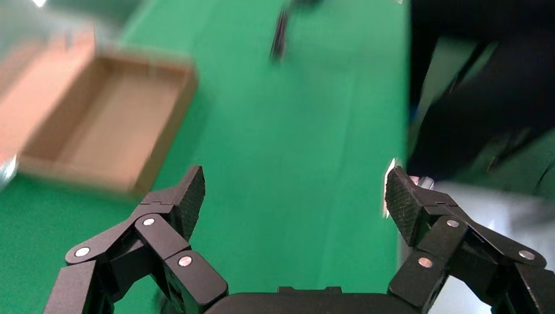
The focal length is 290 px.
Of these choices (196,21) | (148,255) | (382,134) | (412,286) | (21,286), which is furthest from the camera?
(196,21)

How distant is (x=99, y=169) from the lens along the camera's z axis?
441 millimetres

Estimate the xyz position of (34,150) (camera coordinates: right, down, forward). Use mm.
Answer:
(-354, -15, 409)

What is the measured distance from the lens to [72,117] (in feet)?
1.495

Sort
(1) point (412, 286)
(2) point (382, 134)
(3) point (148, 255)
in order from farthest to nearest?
(2) point (382, 134) → (3) point (148, 255) → (1) point (412, 286)

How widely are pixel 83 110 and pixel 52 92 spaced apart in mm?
50

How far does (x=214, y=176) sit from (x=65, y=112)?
25.7cm

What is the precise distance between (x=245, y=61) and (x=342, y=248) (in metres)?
0.393

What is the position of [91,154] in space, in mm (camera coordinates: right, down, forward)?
(-298, -9, 453)

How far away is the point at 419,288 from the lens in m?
0.074

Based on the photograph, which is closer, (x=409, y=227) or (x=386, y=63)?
(x=409, y=227)

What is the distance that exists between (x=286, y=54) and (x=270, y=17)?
12.3cm

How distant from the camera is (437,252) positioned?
0.087 metres

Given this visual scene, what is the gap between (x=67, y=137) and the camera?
450mm

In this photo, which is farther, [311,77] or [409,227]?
[311,77]

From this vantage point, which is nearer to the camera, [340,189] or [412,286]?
[412,286]

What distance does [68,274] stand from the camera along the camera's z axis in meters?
0.081

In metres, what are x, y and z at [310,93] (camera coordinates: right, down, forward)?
(0.060, -0.125, 0.530)

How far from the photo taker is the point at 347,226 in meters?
0.413

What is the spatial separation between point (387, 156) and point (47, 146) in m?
0.528

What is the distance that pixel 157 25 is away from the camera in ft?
2.000

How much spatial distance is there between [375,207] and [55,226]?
46.5cm

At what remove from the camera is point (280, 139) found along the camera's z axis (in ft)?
1.572
